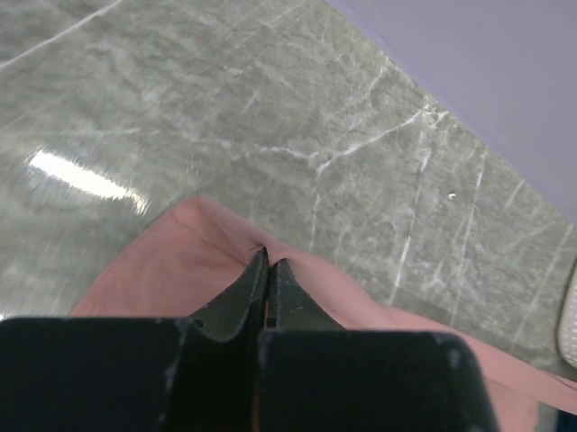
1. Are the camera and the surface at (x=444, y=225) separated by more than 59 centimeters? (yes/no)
no
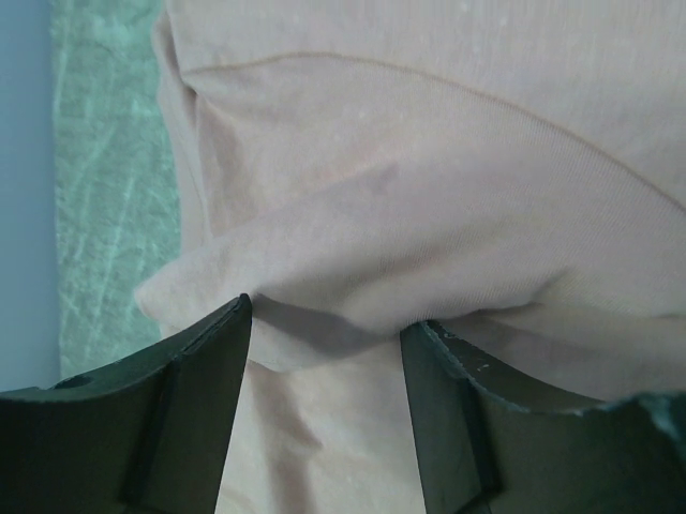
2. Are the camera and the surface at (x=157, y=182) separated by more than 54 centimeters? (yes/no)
no
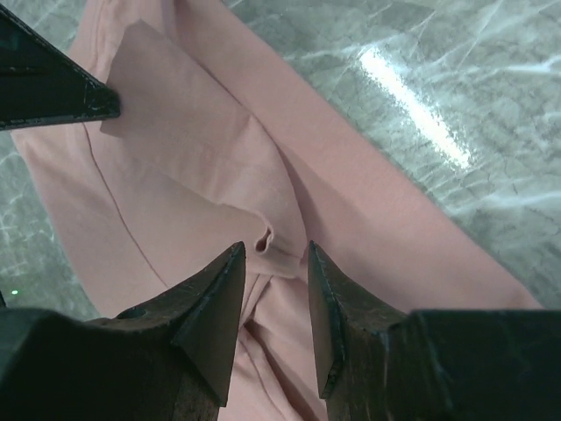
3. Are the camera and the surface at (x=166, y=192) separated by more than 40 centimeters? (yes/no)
no
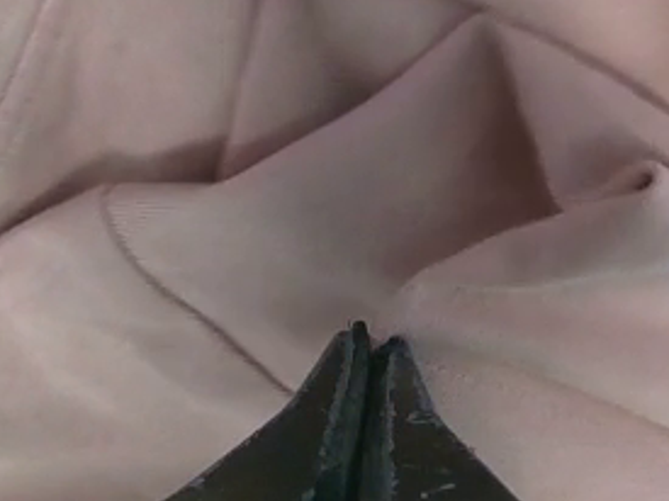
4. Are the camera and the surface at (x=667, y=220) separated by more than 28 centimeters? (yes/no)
no
